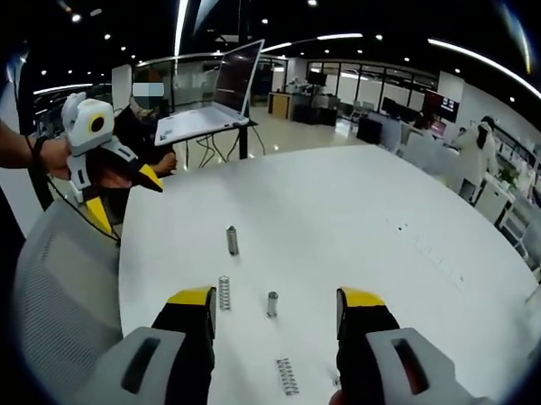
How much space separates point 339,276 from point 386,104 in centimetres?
557.6

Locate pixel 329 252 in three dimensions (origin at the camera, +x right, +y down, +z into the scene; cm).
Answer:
(10.7, 9.0, 32.6)

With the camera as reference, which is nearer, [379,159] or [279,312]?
[279,312]

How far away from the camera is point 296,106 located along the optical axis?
470.8 centimetres

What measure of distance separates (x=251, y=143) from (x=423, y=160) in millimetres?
2712

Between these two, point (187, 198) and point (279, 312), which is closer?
point (279, 312)

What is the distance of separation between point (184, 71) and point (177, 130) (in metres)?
6.434

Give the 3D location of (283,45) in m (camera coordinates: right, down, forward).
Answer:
(0.417, -5.263, 4.770)

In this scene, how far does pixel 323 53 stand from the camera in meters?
4.812

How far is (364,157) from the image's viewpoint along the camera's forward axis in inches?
29.93

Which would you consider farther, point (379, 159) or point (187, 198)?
point (379, 159)

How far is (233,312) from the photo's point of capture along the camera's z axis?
22.8cm

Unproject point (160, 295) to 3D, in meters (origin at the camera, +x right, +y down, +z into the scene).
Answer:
(-0.169, 0.142, 0.232)

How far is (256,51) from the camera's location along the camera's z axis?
393 mm

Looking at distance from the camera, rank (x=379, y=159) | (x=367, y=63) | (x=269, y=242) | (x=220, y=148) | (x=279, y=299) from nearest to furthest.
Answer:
(x=279, y=299) → (x=269, y=242) → (x=379, y=159) → (x=220, y=148) → (x=367, y=63)

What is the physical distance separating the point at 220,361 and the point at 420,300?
1.096ft

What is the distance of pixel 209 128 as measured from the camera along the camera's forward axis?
46.6cm

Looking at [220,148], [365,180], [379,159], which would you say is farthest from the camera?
[220,148]

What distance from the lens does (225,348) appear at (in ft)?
0.601

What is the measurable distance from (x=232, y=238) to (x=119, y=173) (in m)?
0.211

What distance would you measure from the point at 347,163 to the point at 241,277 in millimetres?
590

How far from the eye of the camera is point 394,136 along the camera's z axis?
137.90 inches

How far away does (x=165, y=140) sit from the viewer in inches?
16.29
